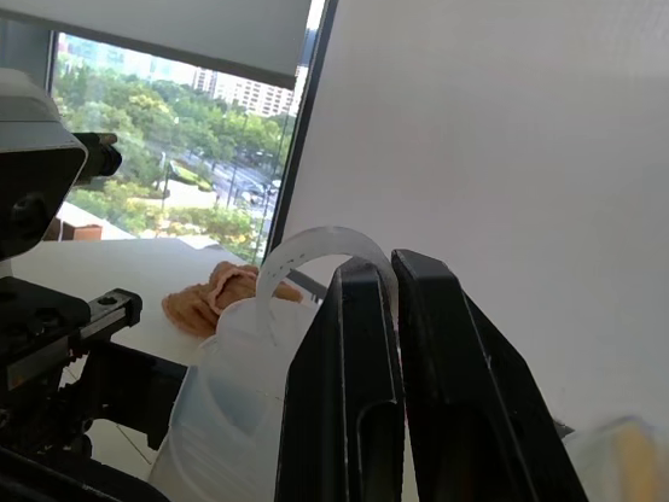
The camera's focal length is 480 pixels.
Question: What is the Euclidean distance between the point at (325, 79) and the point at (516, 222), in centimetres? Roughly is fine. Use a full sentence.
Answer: Taking depth into account, the point at (325, 79) and the point at (516, 222) are 42 cm apart.

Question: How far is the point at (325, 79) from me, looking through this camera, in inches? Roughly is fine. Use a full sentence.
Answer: Seen from the camera, the point at (325, 79) lies at a depth of 33 in.

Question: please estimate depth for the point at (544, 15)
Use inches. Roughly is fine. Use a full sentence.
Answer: The distance between the lens and the point at (544, 15) is 24 in.

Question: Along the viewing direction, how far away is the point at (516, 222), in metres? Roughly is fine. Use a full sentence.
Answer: Relative to the camera, the point at (516, 222) sits at a depth of 0.64 m.

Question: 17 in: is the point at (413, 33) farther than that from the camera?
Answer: yes

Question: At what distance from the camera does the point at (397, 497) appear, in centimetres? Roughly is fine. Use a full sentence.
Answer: In this image, the depth of the point at (397, 497) is roughly 6 cm.

